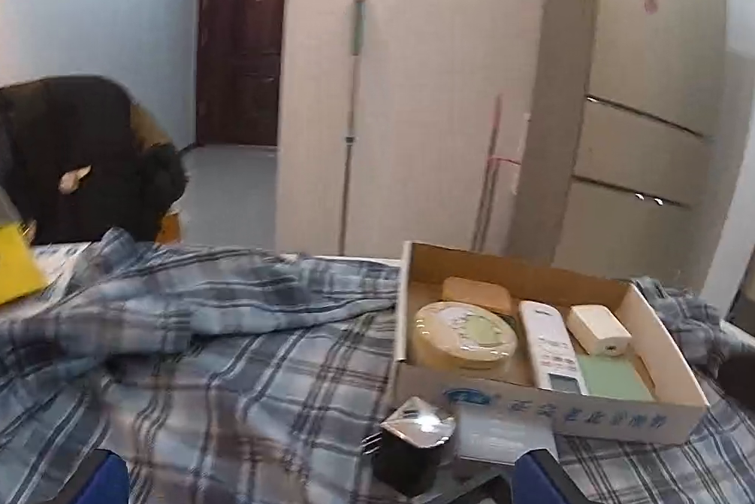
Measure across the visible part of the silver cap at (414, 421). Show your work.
Actual size ≈ 3.2 cm
Opposite edges: (395, 411), (450, 439)
Size in pixels = √((450 − 395)² + (439 − 411)²) = 62 px
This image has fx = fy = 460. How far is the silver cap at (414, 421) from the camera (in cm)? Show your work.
Distance from the camera = focal length × actual size / size in pixels = 460 × 3.2 / 62 = 23.7 cm
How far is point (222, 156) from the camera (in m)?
3.907
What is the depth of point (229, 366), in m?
0.319
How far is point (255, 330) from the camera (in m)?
0.348
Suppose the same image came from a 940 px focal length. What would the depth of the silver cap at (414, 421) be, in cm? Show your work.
Distance from the camera = focal length × actual size / size in pixels = 940 × 3.2 / 62 = 48.5 cm
